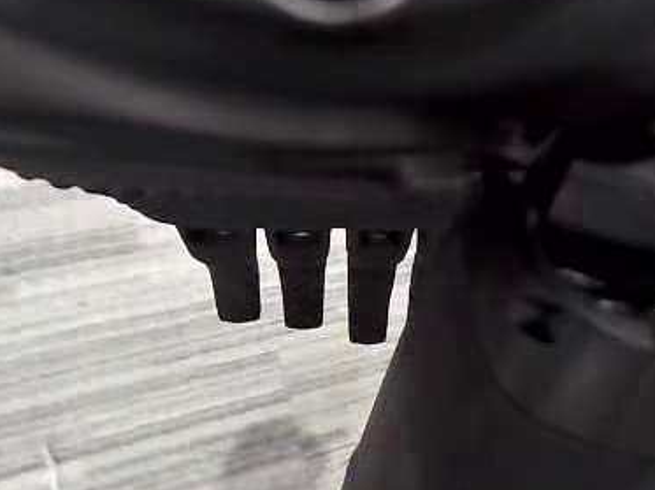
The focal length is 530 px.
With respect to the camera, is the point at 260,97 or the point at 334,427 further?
the point at 334,427

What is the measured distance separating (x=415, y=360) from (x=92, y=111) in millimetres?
43

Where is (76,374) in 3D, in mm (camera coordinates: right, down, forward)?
(-255, 134, 559)

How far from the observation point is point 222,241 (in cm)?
12.5

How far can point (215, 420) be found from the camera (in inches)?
22.33

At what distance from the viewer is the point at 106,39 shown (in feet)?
0.174

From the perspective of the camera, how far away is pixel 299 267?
0.485 ft

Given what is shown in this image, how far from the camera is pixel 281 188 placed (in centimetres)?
6.5

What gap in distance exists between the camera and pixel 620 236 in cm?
5.2

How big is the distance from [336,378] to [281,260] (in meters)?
0.489

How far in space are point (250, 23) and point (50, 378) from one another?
0.592 meters

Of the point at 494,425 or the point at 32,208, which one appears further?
the point at 32,208

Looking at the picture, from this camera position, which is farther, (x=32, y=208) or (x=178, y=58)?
(x=32, y=208)

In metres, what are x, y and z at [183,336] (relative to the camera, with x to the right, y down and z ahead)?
(-0.156, 0.101, 0.595)

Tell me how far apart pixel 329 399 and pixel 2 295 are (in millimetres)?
352

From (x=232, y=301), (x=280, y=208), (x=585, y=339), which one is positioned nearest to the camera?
(x=585, y=339)

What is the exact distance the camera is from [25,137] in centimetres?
6.1

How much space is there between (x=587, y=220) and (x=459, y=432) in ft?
0.086

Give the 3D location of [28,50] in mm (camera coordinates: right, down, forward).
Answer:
(-26, -17, 54)

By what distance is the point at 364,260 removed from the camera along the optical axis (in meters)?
0.142

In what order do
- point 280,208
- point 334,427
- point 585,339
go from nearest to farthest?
1. point 585,339
2. point 280,208
3. point 334,427

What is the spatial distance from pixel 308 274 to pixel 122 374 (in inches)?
18.87

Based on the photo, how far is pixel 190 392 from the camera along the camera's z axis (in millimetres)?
574
